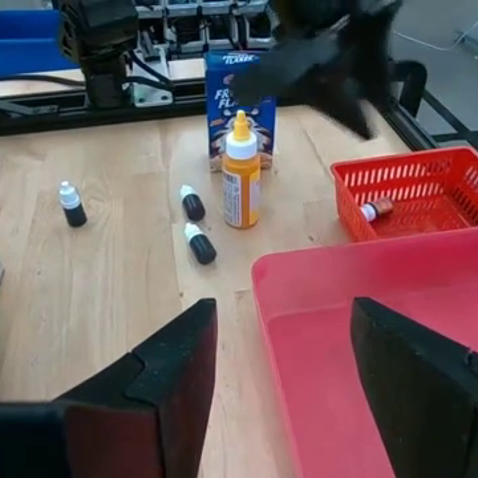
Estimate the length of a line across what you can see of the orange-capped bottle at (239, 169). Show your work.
Real size ≈ 3.5 cm
Endpoints: (222, 169), (260, 169)
Apparent size = 260 - 222 = 38 px
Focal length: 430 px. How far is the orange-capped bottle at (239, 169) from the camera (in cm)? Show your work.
Depth = focal length × real size / apparent size = 430 × 3.5 / 38 = 39.6 cm
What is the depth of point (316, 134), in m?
0.554
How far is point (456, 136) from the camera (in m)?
2.094
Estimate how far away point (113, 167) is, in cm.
50.5
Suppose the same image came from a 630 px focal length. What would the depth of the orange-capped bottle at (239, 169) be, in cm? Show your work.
Depth = focal length × real size / apparent size = 630 × 3.5 / 38 = 58.0 cm
